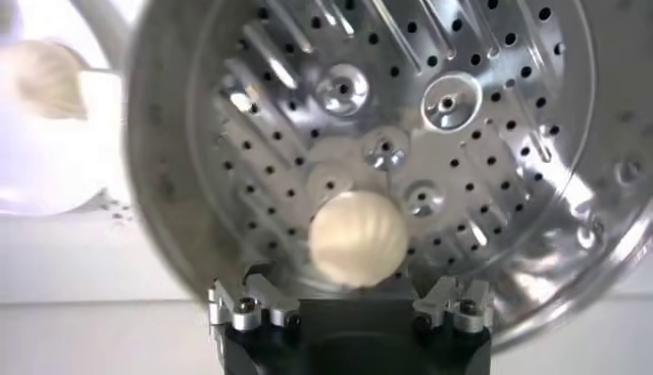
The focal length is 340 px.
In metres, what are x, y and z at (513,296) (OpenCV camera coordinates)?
(0.128, 0.073, 0.235)

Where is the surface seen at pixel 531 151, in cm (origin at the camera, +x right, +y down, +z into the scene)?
(14.4, -2.9, 24.1)

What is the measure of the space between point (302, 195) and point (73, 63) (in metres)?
0.299

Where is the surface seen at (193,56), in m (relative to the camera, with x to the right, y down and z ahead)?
(-0.084, -0.083, 0.207)

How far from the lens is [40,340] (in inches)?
20.21

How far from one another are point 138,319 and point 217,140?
42.1 centimetres

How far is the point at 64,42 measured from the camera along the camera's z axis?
34.7 cm

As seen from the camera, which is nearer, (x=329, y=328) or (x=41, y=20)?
(x=329, y=328)

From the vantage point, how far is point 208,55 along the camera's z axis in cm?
21.5

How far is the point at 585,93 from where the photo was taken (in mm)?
221

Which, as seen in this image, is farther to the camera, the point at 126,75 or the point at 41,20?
the point at 41,20

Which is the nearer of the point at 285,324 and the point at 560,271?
the point at 285,324

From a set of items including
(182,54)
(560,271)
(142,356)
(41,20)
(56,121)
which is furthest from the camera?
(142,356)

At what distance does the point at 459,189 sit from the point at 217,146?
0.184 meters

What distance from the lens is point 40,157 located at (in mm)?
411

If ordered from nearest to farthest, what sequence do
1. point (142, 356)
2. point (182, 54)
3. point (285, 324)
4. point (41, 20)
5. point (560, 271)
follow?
point (285, 324), point (182, 54), point (560, 271), point (41, 20), point (142, 356)

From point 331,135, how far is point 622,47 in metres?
0.177

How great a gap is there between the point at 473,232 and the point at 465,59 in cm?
13.3

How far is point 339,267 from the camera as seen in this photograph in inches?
9.51

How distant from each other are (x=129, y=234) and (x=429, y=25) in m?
0.460

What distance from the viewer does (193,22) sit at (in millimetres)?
188

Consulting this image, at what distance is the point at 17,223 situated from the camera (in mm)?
463

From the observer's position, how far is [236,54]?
21.9 cm
